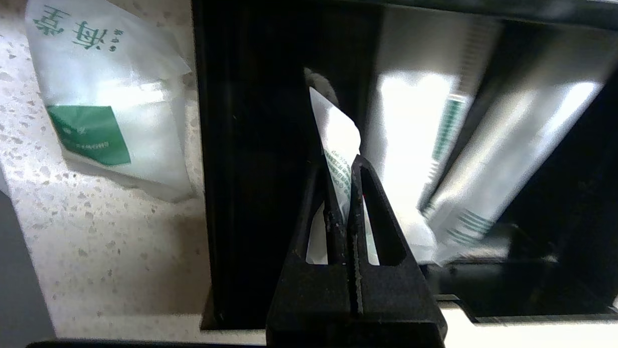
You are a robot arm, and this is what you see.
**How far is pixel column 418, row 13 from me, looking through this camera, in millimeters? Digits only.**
120

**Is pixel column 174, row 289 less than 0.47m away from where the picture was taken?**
Yes.

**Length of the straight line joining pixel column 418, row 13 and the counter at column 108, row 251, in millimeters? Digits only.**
193

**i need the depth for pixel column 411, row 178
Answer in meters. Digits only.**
0.146

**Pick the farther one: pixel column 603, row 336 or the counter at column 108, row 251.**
pixel column 603, row 336

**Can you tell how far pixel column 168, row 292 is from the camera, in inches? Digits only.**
7.7

